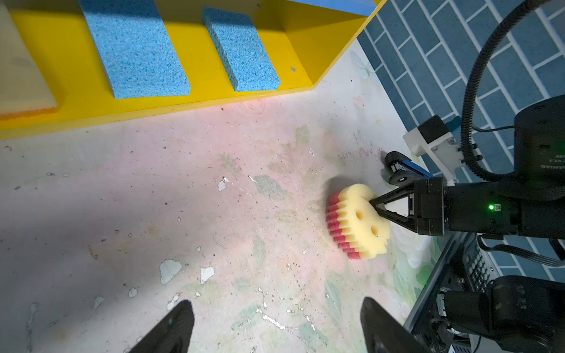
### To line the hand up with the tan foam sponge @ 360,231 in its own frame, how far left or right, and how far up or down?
You'd move 0.120 metres right and 0.079 metres down.

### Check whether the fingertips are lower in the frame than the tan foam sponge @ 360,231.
Yes.

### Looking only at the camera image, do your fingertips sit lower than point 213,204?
Yes.

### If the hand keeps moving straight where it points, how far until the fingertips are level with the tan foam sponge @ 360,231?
0.159 metres forward.

